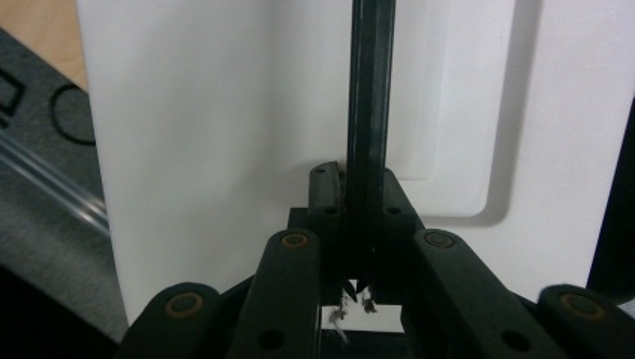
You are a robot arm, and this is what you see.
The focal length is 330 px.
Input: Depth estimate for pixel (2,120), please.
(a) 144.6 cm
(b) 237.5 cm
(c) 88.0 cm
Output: (c) 88.0 cm
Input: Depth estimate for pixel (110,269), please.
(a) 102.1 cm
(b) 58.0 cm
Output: (a) 102.1 cm
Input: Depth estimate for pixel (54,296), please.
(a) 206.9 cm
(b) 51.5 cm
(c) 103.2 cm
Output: (c) 103.2 cm
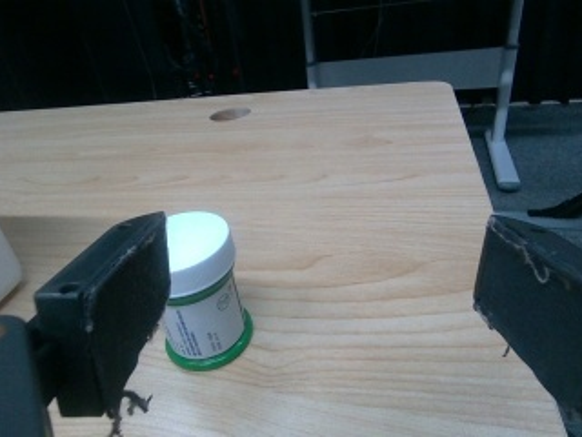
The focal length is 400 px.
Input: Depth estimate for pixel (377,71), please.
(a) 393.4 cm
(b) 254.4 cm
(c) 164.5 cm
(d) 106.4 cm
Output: (c) 164.5 cm
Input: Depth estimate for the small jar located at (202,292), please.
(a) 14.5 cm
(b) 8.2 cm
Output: (a) 14.5 cm
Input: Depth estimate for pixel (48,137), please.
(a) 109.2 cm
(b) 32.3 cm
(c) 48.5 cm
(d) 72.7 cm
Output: (c) 48.5 cm
